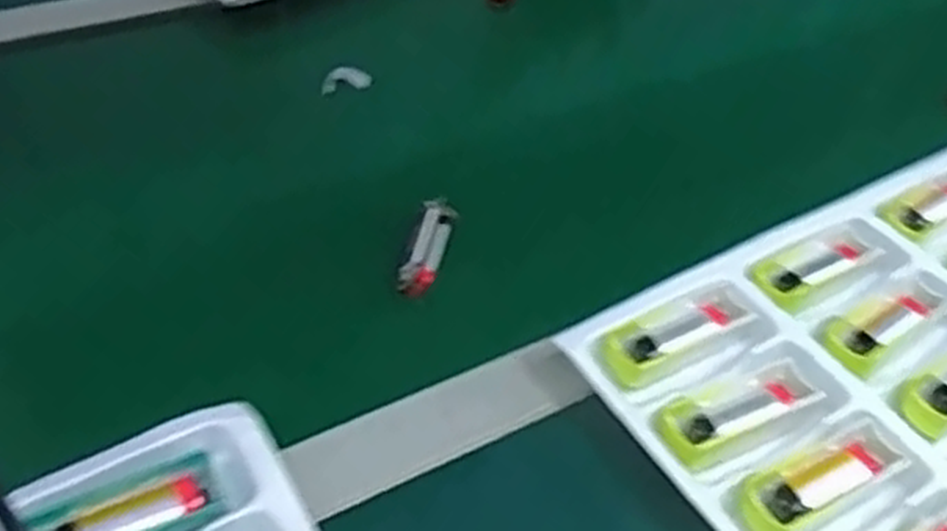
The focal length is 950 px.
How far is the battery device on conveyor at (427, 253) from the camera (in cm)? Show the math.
Opposite edges: (445, 199), (408, 296)
True span: about 6.0 cm
Span in pixels = sqrt((445 - 408)^2 + (296 - 199)^2) = 104 px
Distance from the camera = focal length * true span / span in pixels = 950 * 6.0 / 104 = 54.8 cm
